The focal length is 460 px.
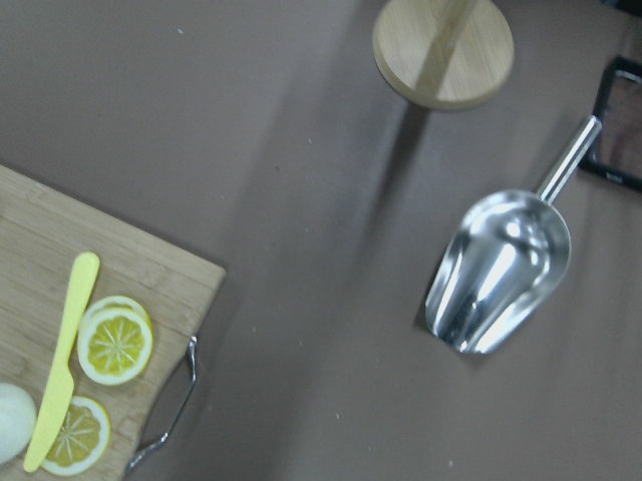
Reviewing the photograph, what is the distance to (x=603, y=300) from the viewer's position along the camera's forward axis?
17.16 inches

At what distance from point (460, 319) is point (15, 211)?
40.6 cm

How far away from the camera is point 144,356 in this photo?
37.2cm

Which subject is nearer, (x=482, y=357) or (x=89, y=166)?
(x=482, y=357)

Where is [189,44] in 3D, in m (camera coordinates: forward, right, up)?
(0.485, -0.139, 0.204)

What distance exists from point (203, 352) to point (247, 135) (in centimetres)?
21.2

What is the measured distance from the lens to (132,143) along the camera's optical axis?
0.454m

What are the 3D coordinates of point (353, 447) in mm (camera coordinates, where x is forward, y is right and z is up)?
(393, 27, -177)

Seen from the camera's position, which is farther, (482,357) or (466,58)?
(466,58)

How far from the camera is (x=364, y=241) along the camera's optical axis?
44.0cm

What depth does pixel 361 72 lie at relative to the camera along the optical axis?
48.6 cm

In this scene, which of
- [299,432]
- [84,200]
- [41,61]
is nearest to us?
[299,432]

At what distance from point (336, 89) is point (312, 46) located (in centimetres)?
5.7

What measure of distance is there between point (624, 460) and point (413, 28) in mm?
455

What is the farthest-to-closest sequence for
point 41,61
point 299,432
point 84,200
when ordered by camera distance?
point 41,61 > point 84,200 > point 299,432

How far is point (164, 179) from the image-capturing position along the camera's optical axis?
44.6cm

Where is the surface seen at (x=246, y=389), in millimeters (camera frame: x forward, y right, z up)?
(400, -66, -130)

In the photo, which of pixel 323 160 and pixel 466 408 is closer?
pixel 466 408

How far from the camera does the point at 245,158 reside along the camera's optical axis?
0.455m

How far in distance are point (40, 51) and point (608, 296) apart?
61.3 cm

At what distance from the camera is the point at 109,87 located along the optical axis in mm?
468

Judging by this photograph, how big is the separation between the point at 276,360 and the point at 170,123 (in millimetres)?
254

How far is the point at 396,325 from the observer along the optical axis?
0.421 metres
